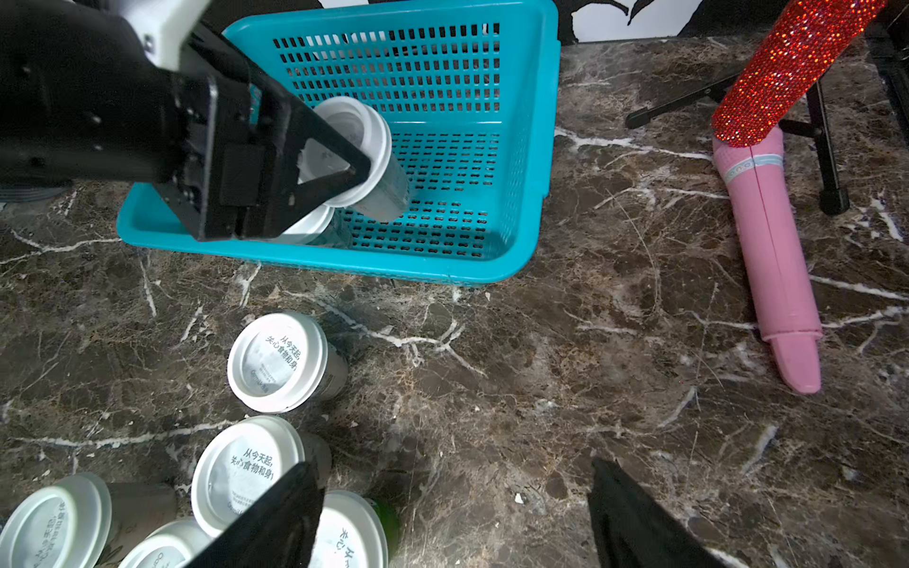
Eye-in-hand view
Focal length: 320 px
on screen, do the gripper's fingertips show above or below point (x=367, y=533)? above
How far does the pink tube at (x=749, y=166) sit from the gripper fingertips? approx 34.1 cm
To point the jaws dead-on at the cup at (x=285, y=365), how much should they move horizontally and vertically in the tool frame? left by 12.7 cm / down by 6.8 cm
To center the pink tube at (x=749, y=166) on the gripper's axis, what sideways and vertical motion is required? right by 25.1 cm / up by 5.6 cm
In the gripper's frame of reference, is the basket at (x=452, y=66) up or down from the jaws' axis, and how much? up by 13.6 cm
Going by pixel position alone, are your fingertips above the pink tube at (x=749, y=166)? no
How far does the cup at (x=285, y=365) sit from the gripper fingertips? approx 19.5 cm
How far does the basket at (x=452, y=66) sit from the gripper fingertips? approx 36.2 cm
